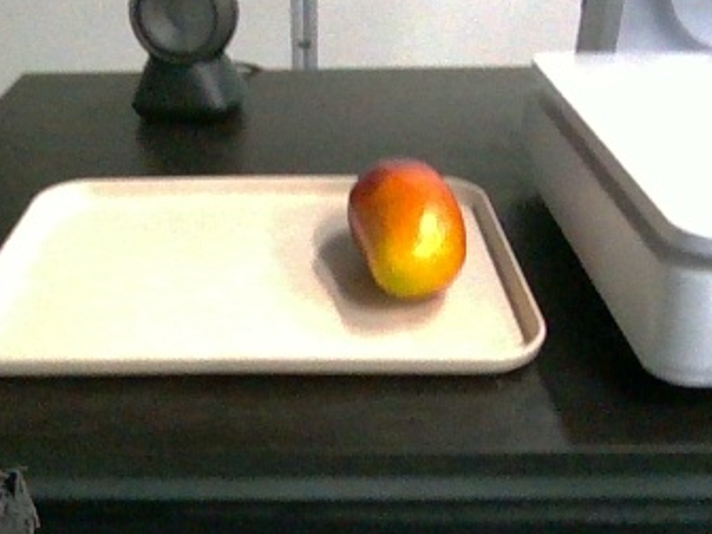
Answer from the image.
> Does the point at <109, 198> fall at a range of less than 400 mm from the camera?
No
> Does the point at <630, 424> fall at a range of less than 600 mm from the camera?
Yes
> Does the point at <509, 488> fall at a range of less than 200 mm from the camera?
No
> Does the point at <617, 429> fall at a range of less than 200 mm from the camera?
No
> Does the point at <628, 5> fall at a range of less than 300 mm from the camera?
No
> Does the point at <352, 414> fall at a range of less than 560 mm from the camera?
Yes
